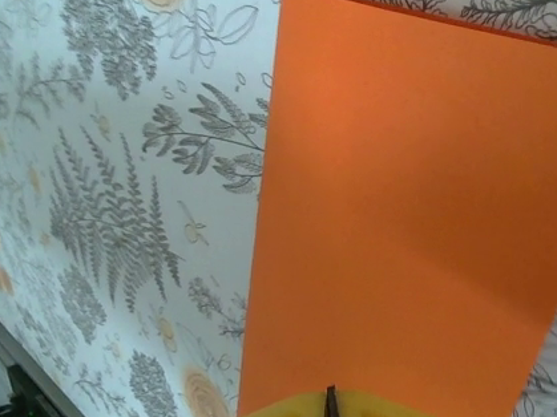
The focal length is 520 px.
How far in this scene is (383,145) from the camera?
0.123 m

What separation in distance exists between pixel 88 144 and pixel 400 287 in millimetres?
190

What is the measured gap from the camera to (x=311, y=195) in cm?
14.8

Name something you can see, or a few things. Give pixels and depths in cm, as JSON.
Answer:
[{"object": "paper", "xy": [427, 203], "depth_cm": 11.8}]

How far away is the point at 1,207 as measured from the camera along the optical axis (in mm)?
425

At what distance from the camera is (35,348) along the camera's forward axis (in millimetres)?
478

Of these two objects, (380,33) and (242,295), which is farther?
(242,295)

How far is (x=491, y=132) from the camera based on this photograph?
4.02 inches

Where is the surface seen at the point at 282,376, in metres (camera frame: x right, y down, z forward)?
(0.002, 0.058, 0.179)

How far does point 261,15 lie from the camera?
14.9 centimetres

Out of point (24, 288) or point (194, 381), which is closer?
point (194, 381)

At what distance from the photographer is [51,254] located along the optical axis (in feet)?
1.188

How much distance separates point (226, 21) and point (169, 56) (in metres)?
0.037

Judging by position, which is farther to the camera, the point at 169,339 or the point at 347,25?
the point at 169,339

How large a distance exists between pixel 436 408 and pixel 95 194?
20.7 cm

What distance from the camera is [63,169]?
30.1 centimetres

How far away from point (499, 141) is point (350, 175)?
4.2 centimetres

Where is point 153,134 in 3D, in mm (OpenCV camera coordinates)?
(-50, -29, 214)
